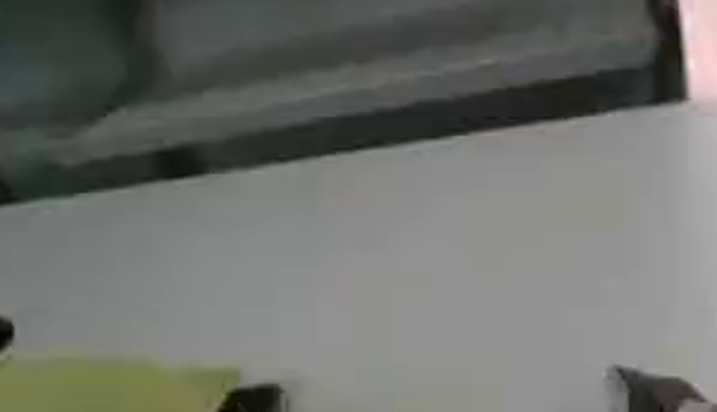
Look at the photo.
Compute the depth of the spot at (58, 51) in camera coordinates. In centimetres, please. 132.4 cm from the camera.
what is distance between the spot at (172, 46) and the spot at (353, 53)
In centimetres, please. About 44.5 cm apart.
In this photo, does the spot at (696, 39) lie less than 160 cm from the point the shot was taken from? yes
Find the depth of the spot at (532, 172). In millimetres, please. The spot at (532, 172) sits about 477 mm away.
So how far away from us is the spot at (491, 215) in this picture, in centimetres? About 43.8 cm.
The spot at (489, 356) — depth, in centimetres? Around 31.6 cm.
